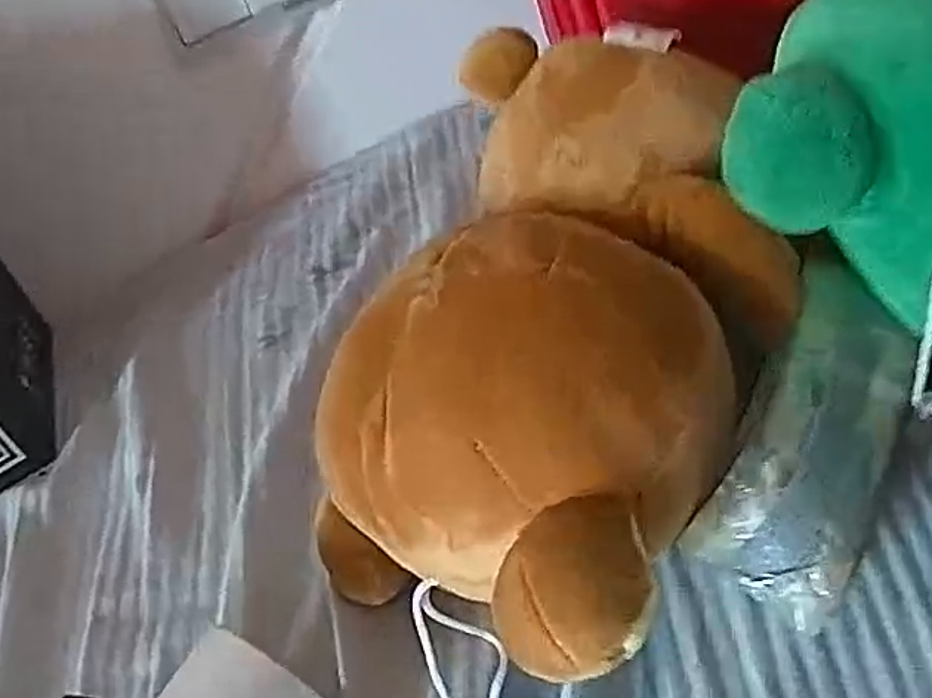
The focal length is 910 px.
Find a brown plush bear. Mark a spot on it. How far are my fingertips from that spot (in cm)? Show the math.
Where the fingertips would meet: at (493, 685), depth ≈ 13.1 cm
Brown plush bear: at (525, 417), depth ≈ 21.5 cm
Ahead = object depth - fingertip depth = 21.5 - 13.1 = 8.4 cm
Right of the fingertips ≈ 0.7 cm
Down from the fingertips ≈ -4.2 cm
Total distance = √(ahead² + right² + down²) = √(8.4² + 0.7² + (-4.2)²) = 9.4 cm
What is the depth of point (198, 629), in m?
0.305
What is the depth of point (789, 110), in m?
0.197
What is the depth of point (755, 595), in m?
0.263
